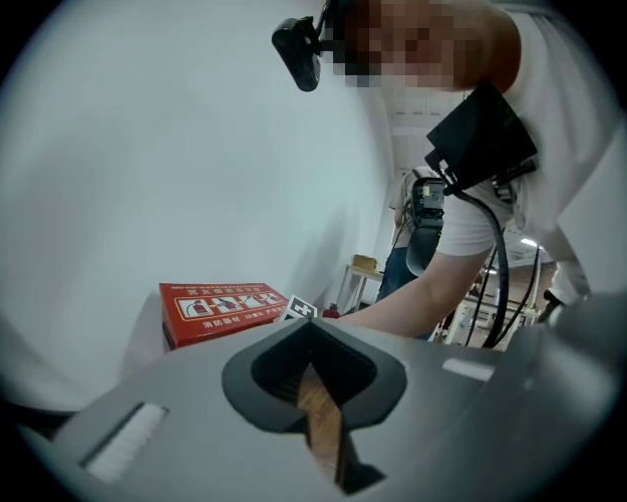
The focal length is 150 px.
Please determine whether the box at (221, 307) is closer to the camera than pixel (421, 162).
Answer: Yes
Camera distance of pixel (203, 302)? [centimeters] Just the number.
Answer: 26.4
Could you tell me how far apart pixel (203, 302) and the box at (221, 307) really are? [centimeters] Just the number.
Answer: 3.9
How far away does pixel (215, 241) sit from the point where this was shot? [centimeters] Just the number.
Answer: 38.0
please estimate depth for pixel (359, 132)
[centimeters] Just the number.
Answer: 107.4
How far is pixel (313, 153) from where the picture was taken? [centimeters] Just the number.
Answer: 65.1
